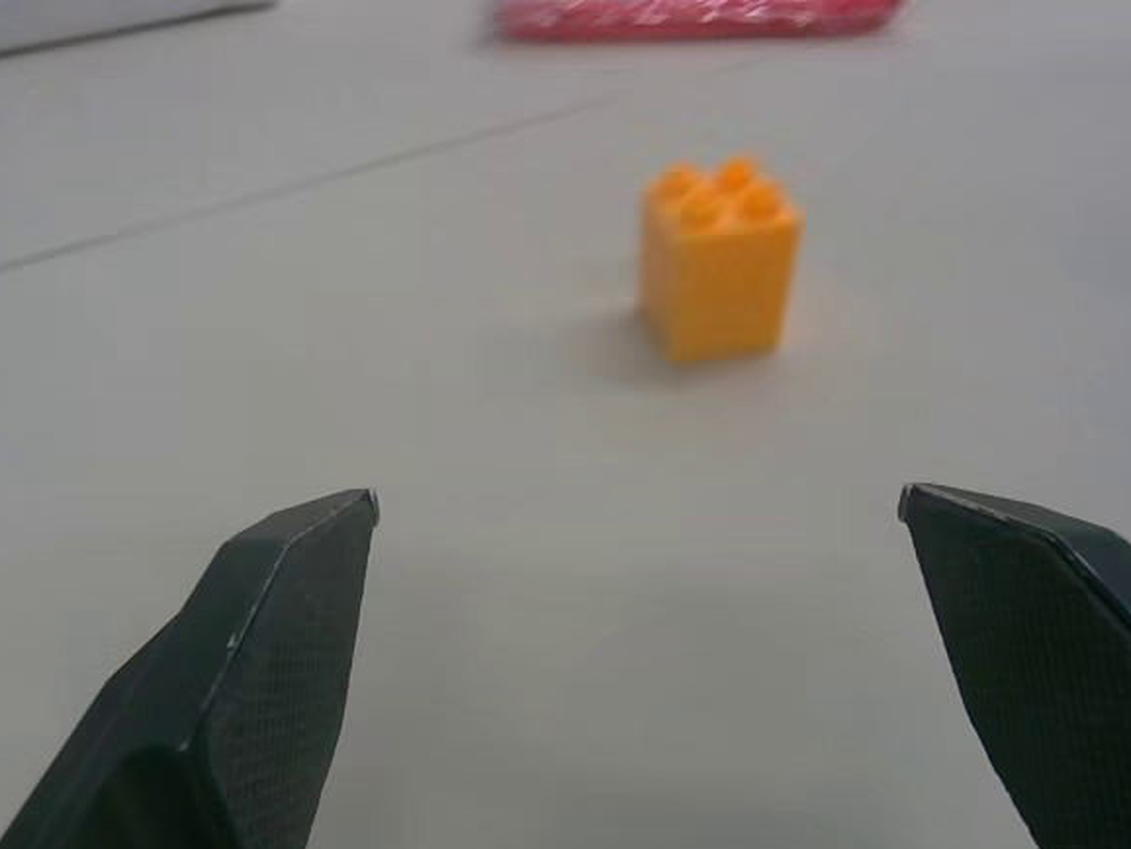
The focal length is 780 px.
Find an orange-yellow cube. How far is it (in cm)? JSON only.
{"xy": [717, 257], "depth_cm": 17.2}
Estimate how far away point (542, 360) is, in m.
0.19
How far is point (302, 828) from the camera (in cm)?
7.1
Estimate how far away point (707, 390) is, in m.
0.18
